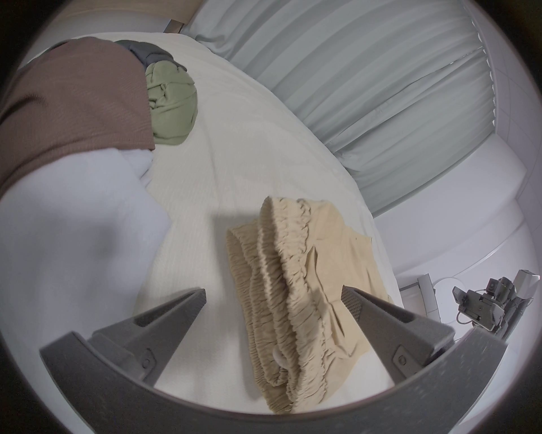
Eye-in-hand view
spatial distance the surface at (293, 309) to the surface at (167, 128) (millimetres) = 189
spatial distance the surface at (324, 126) to the surface at (284, 151) (millimetres) = 1037
spatial distance the surface at (394, 200) to the surface at (195, 186) (millimetres) = 2246
